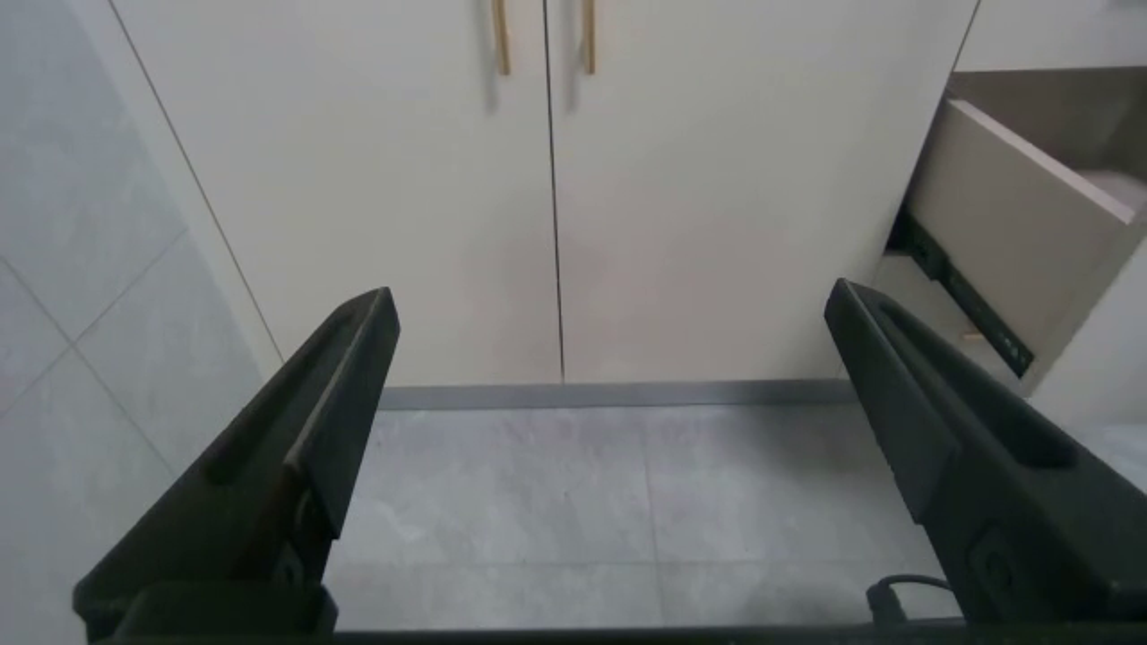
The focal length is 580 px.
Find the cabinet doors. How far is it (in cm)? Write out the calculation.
Position in the image: (717, 162)
Opposite edges: (556, 191), (902, 191)
Size in pixels = 902 − 556 = 346 px
Physical size ≈ 41.4 cm
Distance = focal length × physical size / size in pixels = 580 × 41.4 / 346 = 69.4 cm
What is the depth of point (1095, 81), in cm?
61.4
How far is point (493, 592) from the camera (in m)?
0.78
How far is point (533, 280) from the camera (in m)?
0.77
